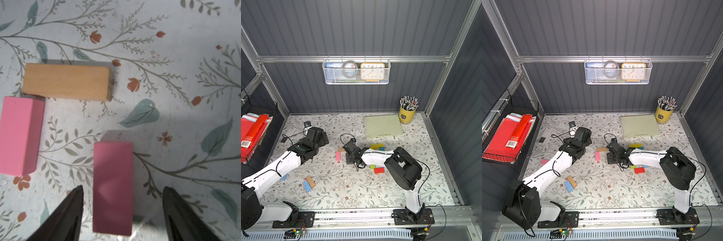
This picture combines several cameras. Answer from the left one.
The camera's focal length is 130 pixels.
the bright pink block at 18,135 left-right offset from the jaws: 8.8cm left.
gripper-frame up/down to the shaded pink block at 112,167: 1.8cm up.
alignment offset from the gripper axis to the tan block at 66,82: 4.9cm left and 6.3cm up.
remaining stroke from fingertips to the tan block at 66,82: 4.8cm.
